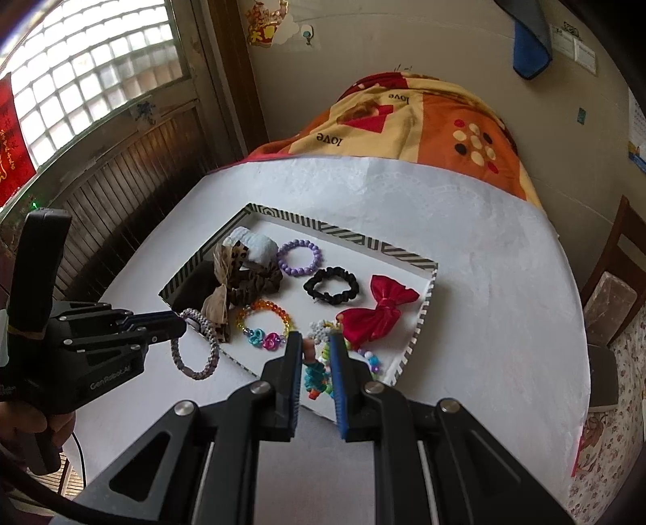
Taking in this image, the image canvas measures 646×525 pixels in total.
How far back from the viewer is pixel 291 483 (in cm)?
18.5

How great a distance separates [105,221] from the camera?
1.417 feet

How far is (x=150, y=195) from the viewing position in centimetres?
53.5

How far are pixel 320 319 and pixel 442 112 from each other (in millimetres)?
538

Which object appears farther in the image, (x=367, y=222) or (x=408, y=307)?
(x=367, y=222)

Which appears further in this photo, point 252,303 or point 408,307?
point 252,303

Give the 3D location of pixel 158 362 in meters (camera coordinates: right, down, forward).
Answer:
(-0.217, 0.122, 0.286)

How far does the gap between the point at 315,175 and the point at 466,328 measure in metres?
0.36

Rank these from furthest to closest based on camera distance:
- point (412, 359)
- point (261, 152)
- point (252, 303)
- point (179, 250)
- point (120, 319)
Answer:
point (261, 152)
point (179, 250)
point (252, 303)
point (412, 359)
point (120, 319)

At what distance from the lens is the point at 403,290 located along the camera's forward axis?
290 mm

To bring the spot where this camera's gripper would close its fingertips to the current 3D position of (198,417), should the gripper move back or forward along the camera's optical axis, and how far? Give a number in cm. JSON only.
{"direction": "back", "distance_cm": 6.5}

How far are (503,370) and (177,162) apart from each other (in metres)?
0.84

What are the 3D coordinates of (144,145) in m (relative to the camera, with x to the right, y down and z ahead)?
(-0.426, -0.332, 0.456)

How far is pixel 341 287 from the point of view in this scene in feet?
1.07

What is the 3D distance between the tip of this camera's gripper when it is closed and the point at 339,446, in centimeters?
16.0

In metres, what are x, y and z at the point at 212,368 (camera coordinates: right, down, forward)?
(-0.081, 0.075, 0.179)

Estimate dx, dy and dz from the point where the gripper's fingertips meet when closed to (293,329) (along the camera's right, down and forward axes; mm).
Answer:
(-24, 29, 169)

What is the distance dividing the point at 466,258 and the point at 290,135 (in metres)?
0.72

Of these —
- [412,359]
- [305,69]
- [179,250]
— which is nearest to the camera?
[412,359]

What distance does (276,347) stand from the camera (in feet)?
0.94

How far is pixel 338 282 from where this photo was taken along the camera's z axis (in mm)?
333

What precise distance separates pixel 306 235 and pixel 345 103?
0.41 m

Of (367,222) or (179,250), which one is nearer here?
(367,222)

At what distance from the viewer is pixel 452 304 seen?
0.949ft

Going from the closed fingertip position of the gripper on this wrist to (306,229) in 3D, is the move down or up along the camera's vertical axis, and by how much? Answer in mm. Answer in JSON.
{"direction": "up", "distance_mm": 110}

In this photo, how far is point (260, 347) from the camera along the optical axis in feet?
0.94

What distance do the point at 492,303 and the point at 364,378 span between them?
0.987 feet
